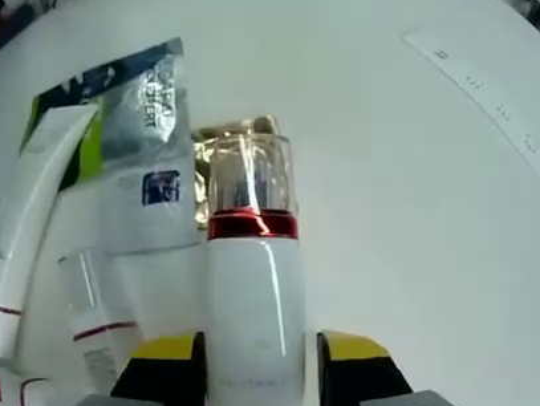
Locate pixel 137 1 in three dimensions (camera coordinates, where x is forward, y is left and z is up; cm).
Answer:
(25.2, 15.9, 24.9)

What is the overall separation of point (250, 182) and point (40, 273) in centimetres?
14.9

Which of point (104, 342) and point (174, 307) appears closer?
point (104, 342)

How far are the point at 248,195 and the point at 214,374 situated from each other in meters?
0.07

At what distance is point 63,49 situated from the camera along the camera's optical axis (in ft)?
0.73

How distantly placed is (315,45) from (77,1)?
15.60 inches

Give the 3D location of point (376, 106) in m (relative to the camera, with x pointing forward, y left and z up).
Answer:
(0.182, -0.076, 0.068)

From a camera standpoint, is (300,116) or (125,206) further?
(300,116)

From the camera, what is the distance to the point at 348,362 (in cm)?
8.0

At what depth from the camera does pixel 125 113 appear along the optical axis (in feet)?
0.57

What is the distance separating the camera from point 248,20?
222 mm

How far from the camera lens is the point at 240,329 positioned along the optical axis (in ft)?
0.30

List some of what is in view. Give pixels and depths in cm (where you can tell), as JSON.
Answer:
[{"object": "thin paper strip", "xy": [504, 116]}, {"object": "green-ended white tube", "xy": [27, 208], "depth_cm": 12.7}, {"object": "small red-banded tube", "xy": [93, 308], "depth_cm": 10.3}, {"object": "silver sachet", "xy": [146, 142], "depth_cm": 16.4}, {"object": "white bottle", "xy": [255, 328], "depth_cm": 9.3}]

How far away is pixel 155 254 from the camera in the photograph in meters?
0.14

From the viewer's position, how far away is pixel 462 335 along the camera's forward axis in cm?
12.4

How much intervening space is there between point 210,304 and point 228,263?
0.057ft

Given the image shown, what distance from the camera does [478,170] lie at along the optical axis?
16.6 centimetres

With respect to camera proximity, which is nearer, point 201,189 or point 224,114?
point 201,189
